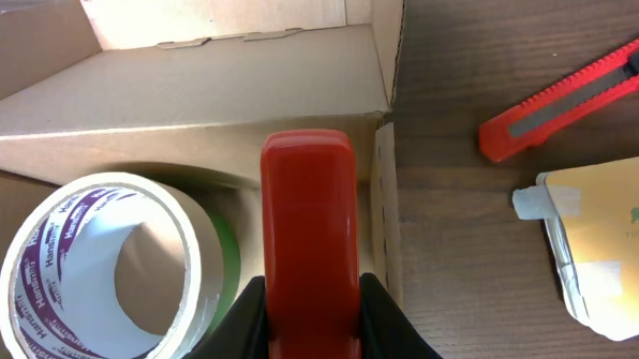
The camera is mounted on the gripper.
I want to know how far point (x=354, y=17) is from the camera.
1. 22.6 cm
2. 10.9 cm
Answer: 1.
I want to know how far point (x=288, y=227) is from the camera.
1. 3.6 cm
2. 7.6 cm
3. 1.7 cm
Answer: 2.
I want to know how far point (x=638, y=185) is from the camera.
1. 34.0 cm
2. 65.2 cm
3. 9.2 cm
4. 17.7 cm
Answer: 4.
